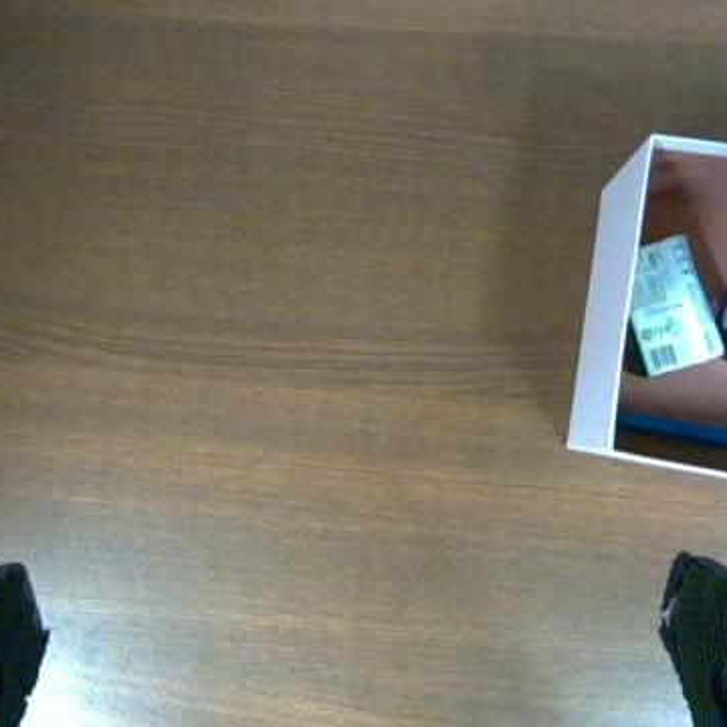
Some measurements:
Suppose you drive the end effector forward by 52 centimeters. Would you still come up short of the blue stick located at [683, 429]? no
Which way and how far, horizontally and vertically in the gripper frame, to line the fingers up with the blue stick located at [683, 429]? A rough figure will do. right 22 centimeters, down 16 centimeters
